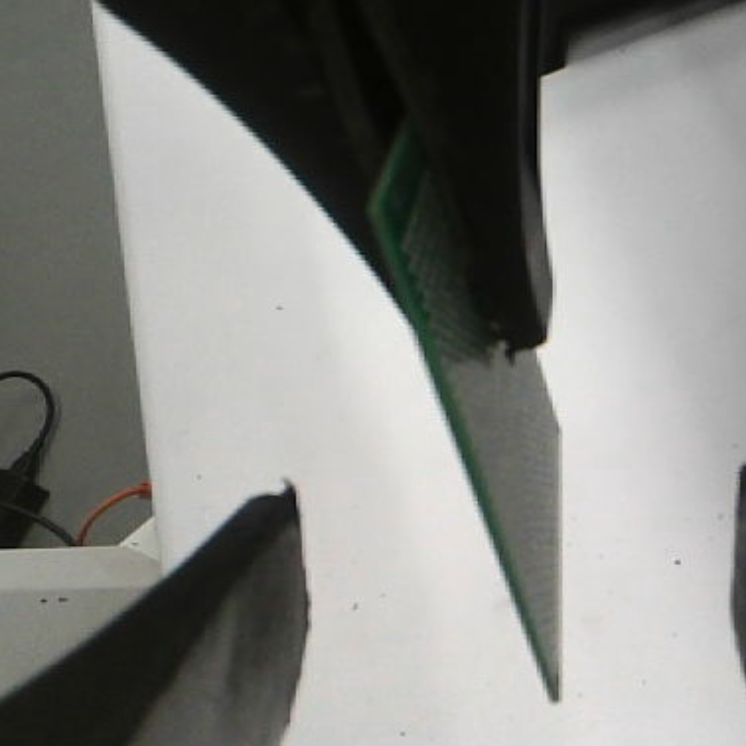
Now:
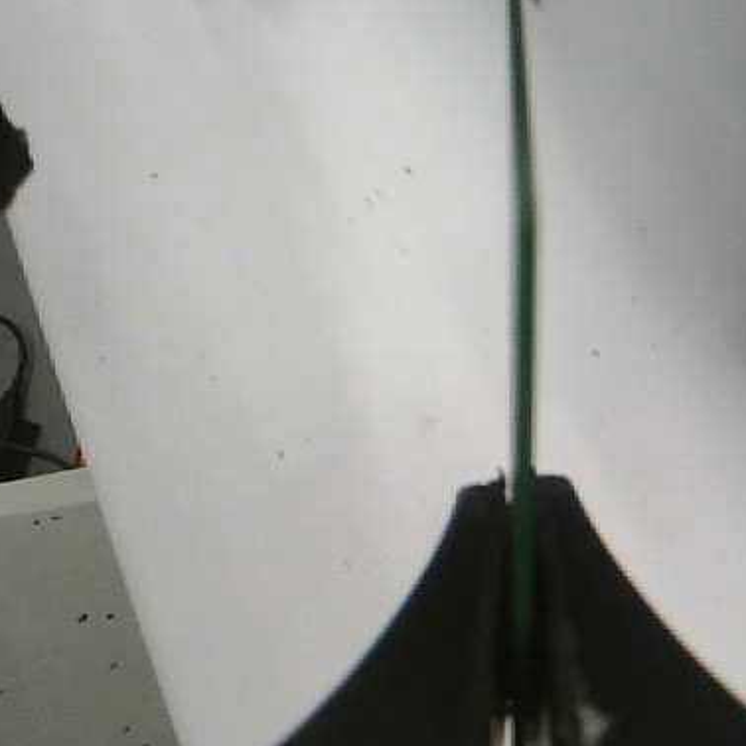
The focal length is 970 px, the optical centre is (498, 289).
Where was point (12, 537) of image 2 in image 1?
[20, 614]
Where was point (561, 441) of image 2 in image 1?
[632, 643]
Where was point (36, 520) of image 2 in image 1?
[44, 598]
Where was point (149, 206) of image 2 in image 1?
[266, 337]
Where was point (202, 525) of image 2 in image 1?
hidden
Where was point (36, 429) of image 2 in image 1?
[45, 495]
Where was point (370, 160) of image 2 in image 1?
hidden
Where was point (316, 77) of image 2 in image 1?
hidden
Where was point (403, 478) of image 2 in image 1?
[470, 652]
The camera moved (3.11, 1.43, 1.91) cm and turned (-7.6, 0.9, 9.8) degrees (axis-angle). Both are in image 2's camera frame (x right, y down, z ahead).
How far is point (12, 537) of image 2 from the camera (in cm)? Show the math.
Match in image 1: (20, 614)
Lens distortion: small
Corrected for the turn = (20, 614) rotated by (7.6, -0.9, -9.8) degrees = (70, 553)
Parallax in x = 70 - 12 = 58 px
Pixels from centre = 70 - 498 = -428 px
Depth = (focal length * move right - pixels from centre * move ahead) / parallax = (970 * 3.11 - (-428) * 1.91) / 58 = (3016.7 - (-817.48)) / 58 = 3834.18 / 58 = 66.1 cm
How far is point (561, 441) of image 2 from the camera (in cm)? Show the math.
Match in image 1: (632, 643)
Lens distortion: small
Corrected for the turn = (632, 643) rotated by (7.6, -0.9, -9.8) degrees = (657, 478)
Parallax in x = 657 - 561 = 96 px
Pixels from centre = 657 - 498 = 159 px
Depth = (focal length * move right - pixels from centre * move ahead) / parallax = (970 * 3.11 - 159 * 1.91) / 96 = (3016.7 - 303.69) / 96 = 2713.01 / 96 = 28.3 cm
